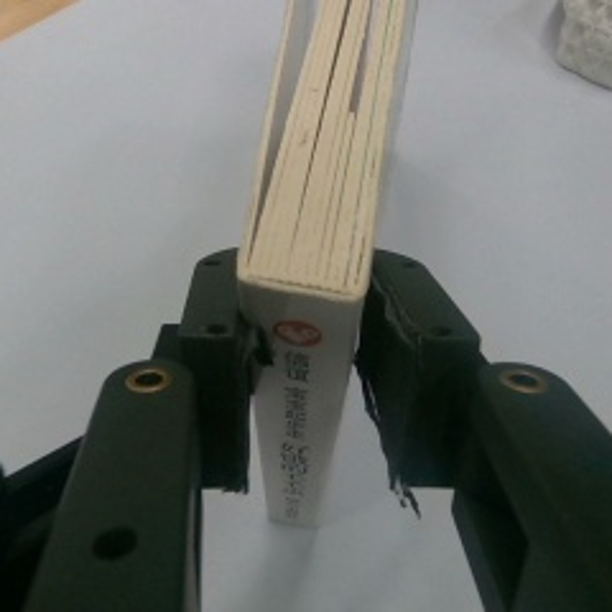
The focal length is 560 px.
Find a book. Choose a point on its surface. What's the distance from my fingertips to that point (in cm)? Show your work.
Where the fingertips would meet: pixel (319, 316), depth ≈ 11.2 cm
Book: pixel (342, 52), depth ≈ 9.6 cm
Ahead = object depth - fingertip depth = 9.6 - 11.2 = -1.6 cm
Right of the fingertips ≈ 0.3 cm
Down from the fingertips ≈ -4.6 cm
Distance = sqrt(ahead^2 + right^2 + down^2) = sqrt((-1.6)^2 + 0.3^2 + (-4.6)^2) = 4.9 cm
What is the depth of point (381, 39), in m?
0.10
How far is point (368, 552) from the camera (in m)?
0.17
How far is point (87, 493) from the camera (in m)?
0.06
